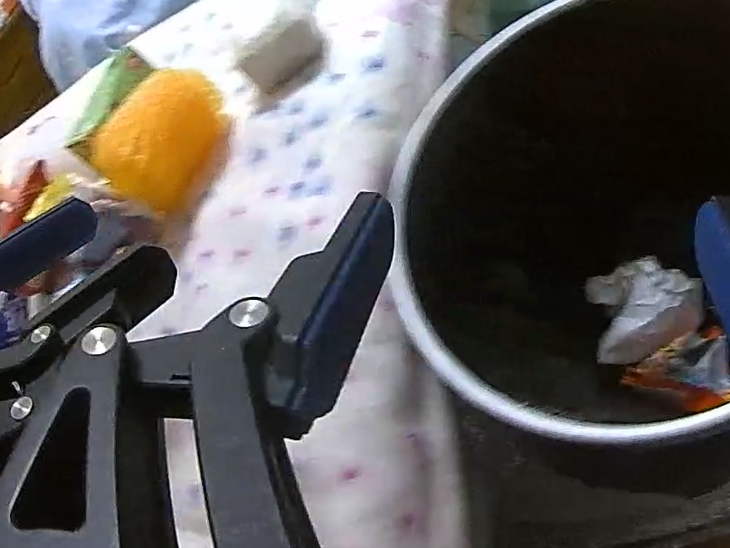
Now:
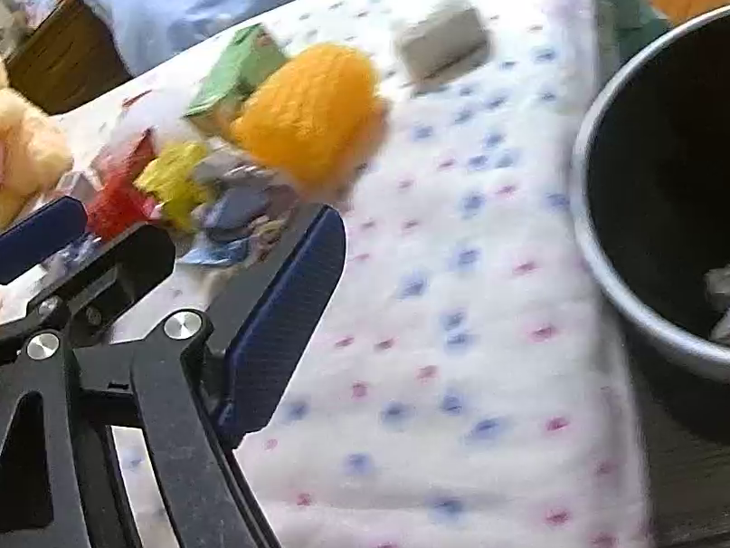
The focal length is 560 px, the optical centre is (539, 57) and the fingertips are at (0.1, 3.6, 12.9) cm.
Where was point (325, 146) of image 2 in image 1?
[167, 175]
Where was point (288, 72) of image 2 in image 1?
[130, 103]
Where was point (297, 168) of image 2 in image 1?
[147, 198]
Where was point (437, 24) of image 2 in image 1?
[268, 39]
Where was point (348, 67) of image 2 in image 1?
[188, 91]
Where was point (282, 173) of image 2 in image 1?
[135, 204]
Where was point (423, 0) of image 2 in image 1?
[262, 14]
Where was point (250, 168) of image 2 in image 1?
[106, 201]
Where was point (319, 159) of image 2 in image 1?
[164, 189]
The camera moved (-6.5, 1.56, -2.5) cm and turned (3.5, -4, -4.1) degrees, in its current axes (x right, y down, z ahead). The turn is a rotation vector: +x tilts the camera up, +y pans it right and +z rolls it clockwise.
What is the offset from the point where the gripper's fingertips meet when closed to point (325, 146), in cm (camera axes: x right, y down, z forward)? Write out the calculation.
Match in image 1: (167, 175)
Lens distortion: too large to triangulate
Depth ≈ 25.6 cm
Right of the camera ≈ -10.5 cm
Down from the camera ≈ 4.3 cm
Offset = (right, down, depth) − fingertips = (-10.5, 4.3, 25.6) − (0.1, 3.6, 12.9) = (-10.6, 0.7, 12.7) cm
Is that point where the fingertips would close? no
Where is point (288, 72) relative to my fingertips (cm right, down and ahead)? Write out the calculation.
Match in image 1: (130, 103)
Lens distortion: too large to triangulate
Depth ≈ 27.2 cm
Right of the camera ≈ -13.2 cm
Down from the camera ≈ 0.8 cm
Offset = (right, down, depth) − fingertips = (-13.2, 0.8, 27.2) − (0.1, 3.6, 12.9) = (-13.3, -2.8, 14.3) cm
Is that point where the fingertips would close? no
